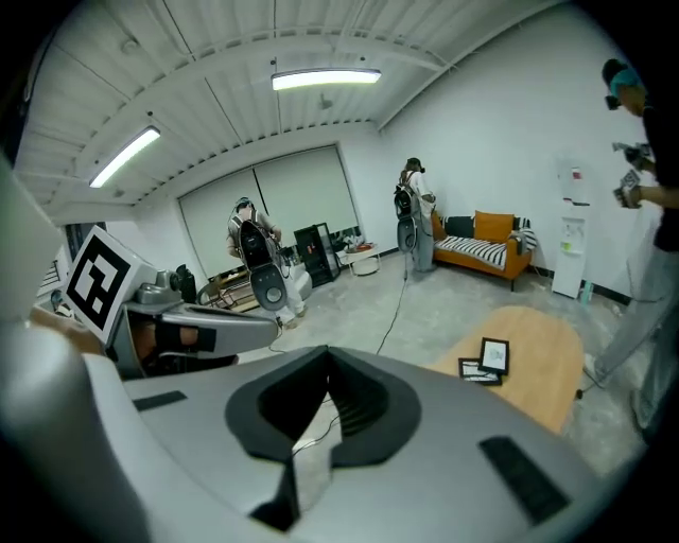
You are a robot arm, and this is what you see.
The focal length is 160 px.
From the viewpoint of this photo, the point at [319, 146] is 8.9 ft away.
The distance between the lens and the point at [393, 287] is 6.6 ft.
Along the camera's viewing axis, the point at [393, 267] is 8.6 ft out.
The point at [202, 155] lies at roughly 6.4 ft from the camera.
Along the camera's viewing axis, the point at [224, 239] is 9.2 ft out.
